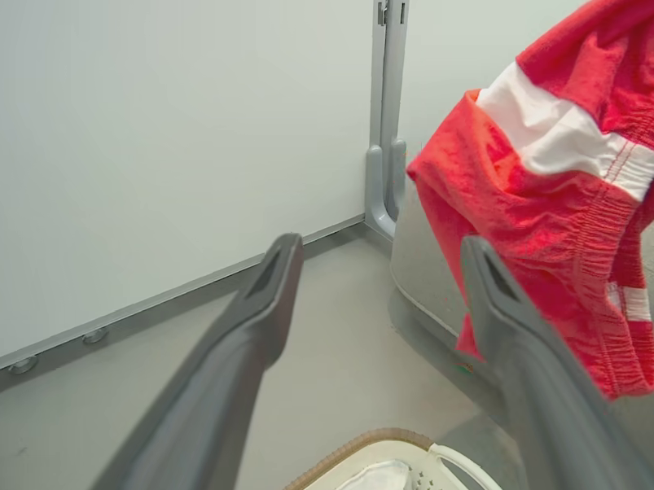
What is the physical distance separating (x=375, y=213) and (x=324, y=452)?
0.458 m

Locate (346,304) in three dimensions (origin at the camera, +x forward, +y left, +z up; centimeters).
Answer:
(73.0, -3.6, -10.8)

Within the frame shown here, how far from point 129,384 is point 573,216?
629mm

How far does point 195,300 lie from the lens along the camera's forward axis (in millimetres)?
741

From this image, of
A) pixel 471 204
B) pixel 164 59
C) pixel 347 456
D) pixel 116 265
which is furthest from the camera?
pixel 116 265

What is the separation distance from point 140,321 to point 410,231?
1.562ft

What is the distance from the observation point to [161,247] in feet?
2.050

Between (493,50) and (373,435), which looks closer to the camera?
(373,435)

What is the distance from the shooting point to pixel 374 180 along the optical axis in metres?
0.795

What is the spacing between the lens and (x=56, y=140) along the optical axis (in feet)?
1.570

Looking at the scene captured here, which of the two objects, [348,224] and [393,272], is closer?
[393,272]

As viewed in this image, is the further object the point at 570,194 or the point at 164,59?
the point at 164,59

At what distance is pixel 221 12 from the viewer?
1.662 feet

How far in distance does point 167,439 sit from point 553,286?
0.161 meters

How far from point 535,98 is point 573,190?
0.151 ft

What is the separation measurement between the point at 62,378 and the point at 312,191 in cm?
47.6

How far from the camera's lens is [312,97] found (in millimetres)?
643

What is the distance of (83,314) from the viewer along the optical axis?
0.605 m

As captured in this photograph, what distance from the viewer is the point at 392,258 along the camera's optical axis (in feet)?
1.990

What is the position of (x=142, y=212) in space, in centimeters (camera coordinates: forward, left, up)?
(58.2, 25.4, 4.5)

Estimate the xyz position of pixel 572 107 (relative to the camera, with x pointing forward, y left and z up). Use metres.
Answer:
(0.156, -0.103, 0.057)

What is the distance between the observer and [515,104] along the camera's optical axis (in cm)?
17.4

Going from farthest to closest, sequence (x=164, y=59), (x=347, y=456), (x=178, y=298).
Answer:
(x=178, y=298) > (x=164, y=59) > (x=347, y=456)
